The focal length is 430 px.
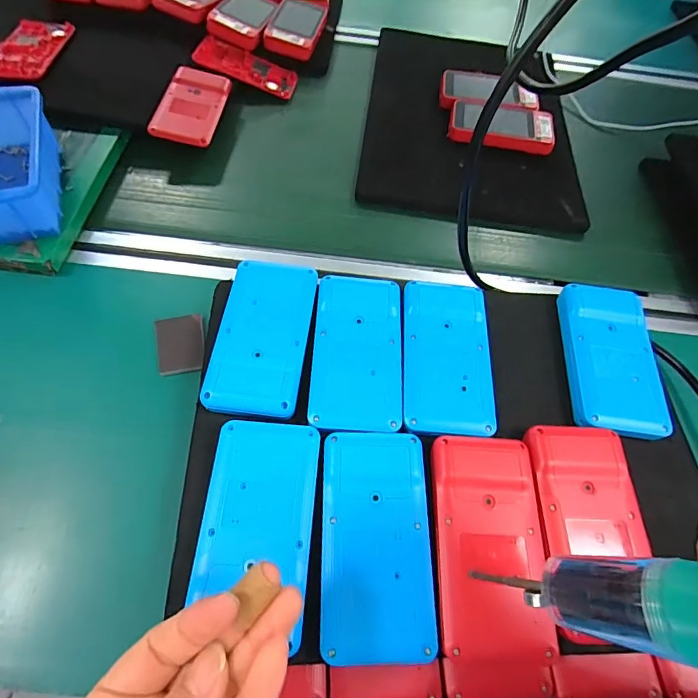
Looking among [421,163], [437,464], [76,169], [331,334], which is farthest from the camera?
[421,163]

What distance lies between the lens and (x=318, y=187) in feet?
1.53

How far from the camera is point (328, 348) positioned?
30.3cm

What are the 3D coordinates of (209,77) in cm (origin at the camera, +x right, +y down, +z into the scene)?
(-16.2, -31.4, 49.8)

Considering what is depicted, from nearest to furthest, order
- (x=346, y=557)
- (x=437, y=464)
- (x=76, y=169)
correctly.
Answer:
1. (x=346, y=557)
2. (x=437, y=464)
3. (x=76, y=169)

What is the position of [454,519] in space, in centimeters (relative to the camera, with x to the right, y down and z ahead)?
(6.2, 10.1, 25.4)

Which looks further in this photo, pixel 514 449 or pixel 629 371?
pixel 629 371

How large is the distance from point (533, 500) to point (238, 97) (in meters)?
0.54

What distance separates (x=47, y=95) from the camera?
1.487ft

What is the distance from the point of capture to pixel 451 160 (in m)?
0.49

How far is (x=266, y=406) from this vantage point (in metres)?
0.28

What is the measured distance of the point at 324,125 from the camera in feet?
1.71

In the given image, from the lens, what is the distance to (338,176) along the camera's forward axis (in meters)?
0.48

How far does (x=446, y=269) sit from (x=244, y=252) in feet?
0.65

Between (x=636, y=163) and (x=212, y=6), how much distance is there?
568 millimetres

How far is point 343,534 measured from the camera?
246 millimetres

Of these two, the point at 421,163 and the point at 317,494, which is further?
the point at 421,163

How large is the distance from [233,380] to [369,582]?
0.15 m

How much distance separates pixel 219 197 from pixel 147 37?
26.4 cm

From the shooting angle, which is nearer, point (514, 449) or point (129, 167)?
point (514, 449)

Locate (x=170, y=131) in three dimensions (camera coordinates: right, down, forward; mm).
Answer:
(-186, -226, 447)

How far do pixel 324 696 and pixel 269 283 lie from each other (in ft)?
0.84

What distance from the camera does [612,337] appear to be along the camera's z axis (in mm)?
324
